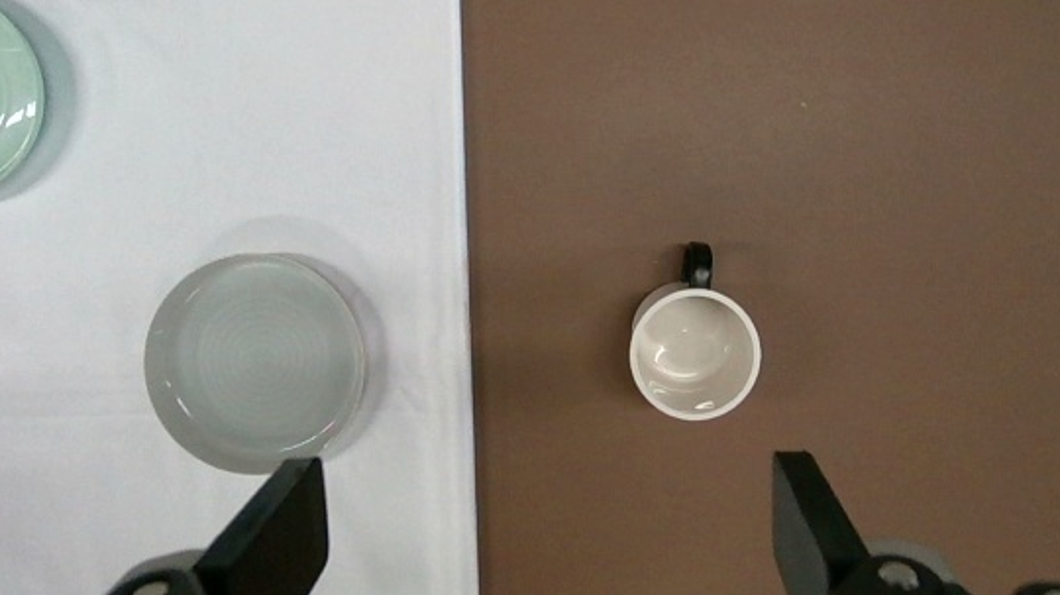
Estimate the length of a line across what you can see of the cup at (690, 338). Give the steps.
Real size ≈ 10.2 cm
Edge pixels: (633, 371), (742, 308)
Apparent size = √((742 − 633)² + (371 − 308)²) = 126 px
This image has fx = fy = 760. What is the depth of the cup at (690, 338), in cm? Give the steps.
Distance from the camera = focal length × real size ÷ apparent size = 760 × 10.2 ÷ 126 = 61.5 cm
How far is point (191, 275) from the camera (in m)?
0.635
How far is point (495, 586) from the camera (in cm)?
63.8
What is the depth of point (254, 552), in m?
0.118
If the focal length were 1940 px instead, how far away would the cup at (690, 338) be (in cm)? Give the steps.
Distance from the camera = focal length × real size ÷ apparent size = 1940 × 10.2 ÷ 126 = 157.0 cm
